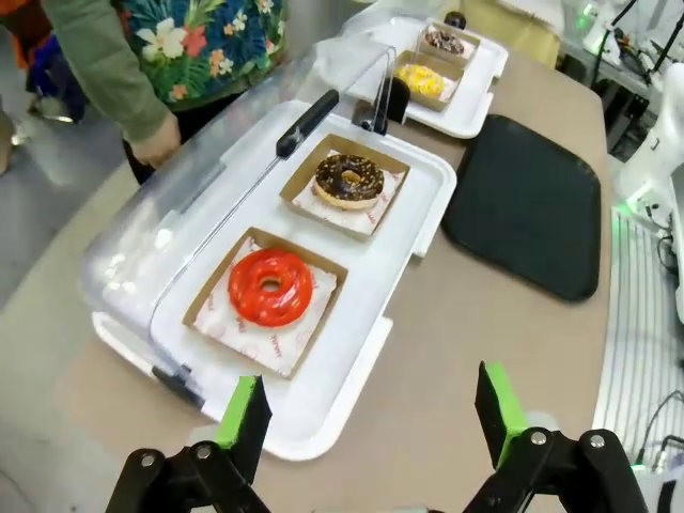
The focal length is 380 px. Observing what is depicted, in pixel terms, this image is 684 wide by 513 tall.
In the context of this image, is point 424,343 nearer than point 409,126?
Yes

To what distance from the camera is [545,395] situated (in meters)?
0.418

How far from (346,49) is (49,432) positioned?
1.502m

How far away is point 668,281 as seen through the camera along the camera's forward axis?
0.725 m

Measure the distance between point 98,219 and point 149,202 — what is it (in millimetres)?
1549

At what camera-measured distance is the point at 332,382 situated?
39.9 cm

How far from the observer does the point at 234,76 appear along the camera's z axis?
55.5 cm

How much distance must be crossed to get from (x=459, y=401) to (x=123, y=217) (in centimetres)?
38.4

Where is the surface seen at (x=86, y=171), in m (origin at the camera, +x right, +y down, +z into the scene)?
(-1.351, -0.538, 1.608)

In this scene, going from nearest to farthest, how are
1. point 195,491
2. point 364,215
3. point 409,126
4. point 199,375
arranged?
point 195,491, point 199,375, point 364,215, point 409,126

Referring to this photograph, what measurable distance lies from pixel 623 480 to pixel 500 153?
0.641 meters

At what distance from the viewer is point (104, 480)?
38.83 inches

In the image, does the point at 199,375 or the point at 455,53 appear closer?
the point at 199,375

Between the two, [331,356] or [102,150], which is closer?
[331,356]

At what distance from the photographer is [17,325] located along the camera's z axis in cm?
118.1

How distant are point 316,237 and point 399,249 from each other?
106 millimetres

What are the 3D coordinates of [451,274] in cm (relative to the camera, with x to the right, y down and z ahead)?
(13.2, -0.3, 48.7)

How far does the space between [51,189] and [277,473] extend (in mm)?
1994

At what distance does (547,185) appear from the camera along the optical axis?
59.7 centimetres

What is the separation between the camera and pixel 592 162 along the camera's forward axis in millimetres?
663

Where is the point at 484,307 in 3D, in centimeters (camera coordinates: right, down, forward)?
(17.1, 3.9, 46.9)

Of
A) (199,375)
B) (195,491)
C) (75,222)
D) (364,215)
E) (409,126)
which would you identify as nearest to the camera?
(195,491)

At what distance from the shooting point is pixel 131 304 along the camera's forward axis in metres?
0.238
